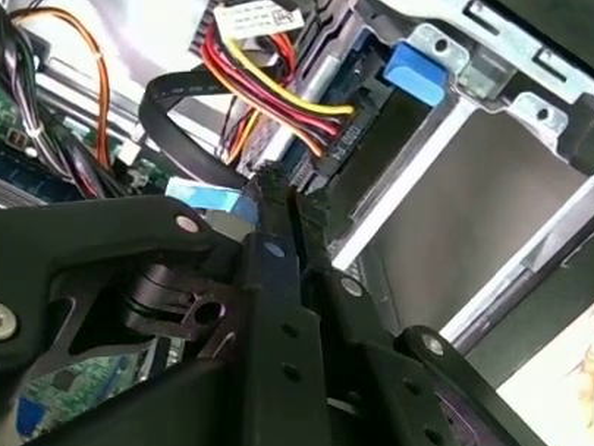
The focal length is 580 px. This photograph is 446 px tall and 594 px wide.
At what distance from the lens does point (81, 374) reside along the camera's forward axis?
15.67 inches

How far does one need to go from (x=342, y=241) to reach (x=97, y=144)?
0.489 ft

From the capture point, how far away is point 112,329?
10.3cm

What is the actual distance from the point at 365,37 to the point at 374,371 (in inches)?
4.34

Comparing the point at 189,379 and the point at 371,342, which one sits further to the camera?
the point at 371,342

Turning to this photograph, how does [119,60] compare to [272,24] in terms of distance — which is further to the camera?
[119,60]

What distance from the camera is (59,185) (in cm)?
31.7

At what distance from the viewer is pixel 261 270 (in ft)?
0.361

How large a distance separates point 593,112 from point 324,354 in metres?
0.105

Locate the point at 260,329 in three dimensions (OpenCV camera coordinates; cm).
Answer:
(-0.6, 1.6, 8.7)

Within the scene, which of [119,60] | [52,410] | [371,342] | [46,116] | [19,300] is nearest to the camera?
[19,300]

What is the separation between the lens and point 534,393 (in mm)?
435

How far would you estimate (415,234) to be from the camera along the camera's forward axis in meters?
0.300

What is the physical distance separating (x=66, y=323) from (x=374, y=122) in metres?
0.113

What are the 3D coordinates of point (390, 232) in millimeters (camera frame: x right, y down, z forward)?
(51, 6, 330)

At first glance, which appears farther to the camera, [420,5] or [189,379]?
[420,5]

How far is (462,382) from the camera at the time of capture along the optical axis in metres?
0.112

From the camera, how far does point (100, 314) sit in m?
0.103

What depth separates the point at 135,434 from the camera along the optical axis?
0.221ft

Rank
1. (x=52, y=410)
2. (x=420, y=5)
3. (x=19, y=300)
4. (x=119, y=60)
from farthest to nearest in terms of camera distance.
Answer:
(x=52, y=410)
(x=119, y=60)
(x=420, y=5)
(x=19, y=300)

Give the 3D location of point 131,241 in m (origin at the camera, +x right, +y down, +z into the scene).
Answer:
(-0.028, 0.003, 0.097)

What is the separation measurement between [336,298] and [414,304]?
156 mm
